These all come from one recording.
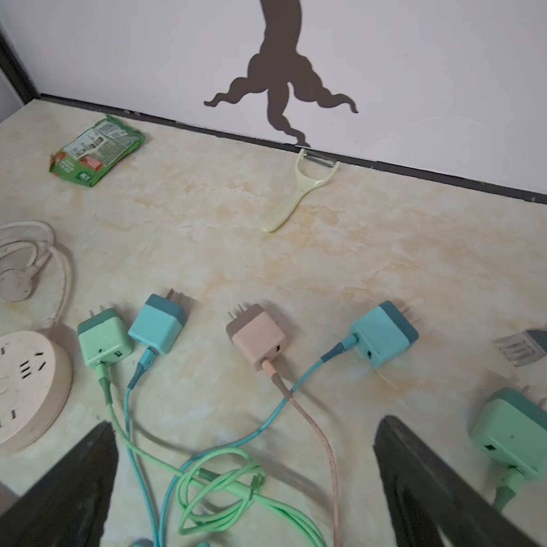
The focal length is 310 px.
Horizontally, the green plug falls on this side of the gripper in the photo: right
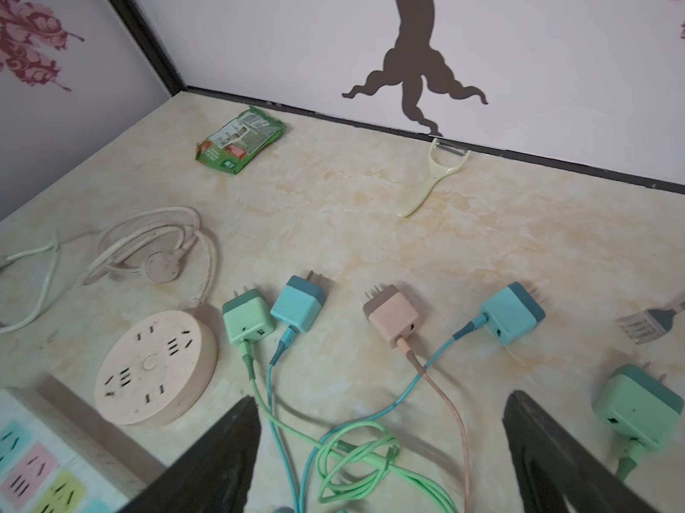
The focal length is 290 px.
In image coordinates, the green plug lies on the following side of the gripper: right.
